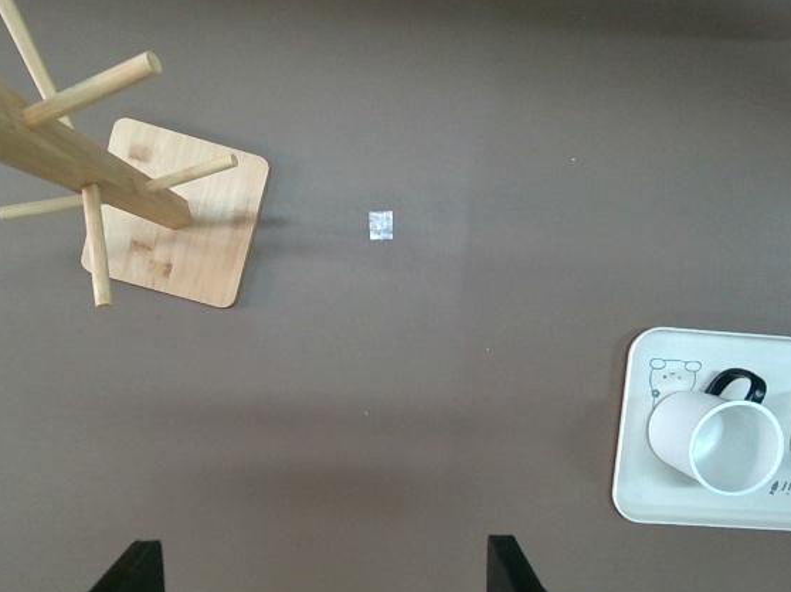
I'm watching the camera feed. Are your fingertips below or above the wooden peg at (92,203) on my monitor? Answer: below
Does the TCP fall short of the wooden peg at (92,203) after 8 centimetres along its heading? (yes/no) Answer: yes
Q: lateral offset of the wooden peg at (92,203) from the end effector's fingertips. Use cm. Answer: left: 15.8 centimetres
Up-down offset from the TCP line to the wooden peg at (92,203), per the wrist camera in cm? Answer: up: 13.4 centimetres
